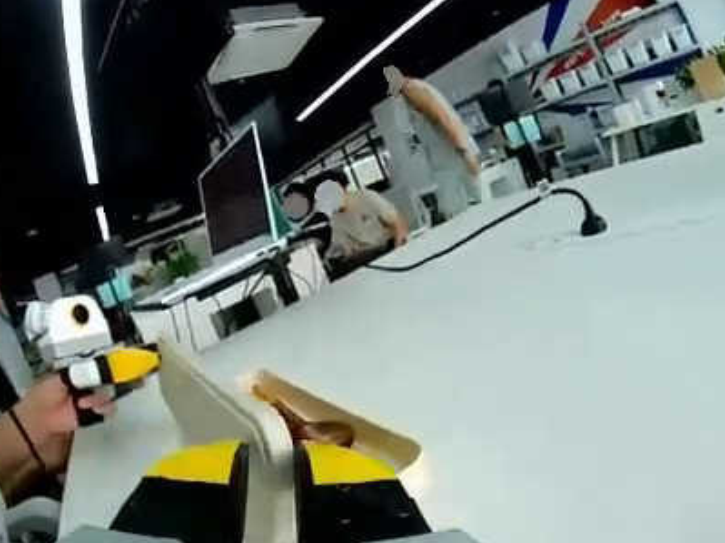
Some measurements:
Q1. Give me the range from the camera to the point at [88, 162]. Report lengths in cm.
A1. 337.2 cm.

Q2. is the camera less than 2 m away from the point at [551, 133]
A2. no

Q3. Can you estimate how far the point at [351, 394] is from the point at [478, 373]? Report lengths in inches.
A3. That's roughly 4.0 in.

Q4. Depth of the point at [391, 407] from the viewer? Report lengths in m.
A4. The point at [391, 407] sits about 0.255 m away.

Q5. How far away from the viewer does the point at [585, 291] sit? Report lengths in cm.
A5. About 29.9 cm from the camera.

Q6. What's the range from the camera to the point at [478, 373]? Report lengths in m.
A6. Roughly 0.255 m.

